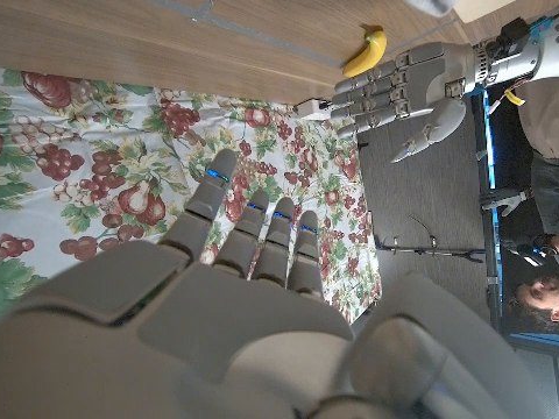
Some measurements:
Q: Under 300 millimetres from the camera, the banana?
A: No
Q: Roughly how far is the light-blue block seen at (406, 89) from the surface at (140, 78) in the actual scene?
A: I can't spot any light-blue block.
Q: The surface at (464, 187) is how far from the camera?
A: 1705 millimetres
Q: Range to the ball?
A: I can't see the ball here.
